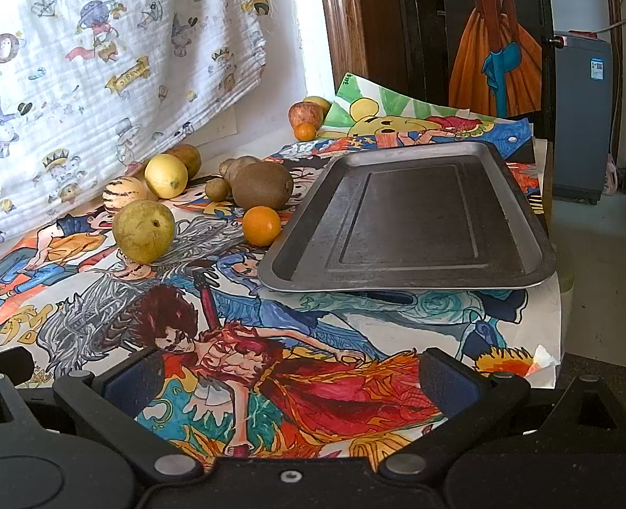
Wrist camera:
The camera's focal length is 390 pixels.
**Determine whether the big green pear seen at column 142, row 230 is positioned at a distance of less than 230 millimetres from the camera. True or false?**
False.

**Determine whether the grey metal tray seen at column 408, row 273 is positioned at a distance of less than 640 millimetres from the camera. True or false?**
True.

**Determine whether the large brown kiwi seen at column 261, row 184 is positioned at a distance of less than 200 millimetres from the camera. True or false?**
False.

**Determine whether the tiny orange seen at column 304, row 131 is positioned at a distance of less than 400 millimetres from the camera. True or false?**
False.

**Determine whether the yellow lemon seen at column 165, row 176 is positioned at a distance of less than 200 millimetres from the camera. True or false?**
False.

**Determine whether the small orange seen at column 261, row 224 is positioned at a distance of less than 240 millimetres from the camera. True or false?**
False.

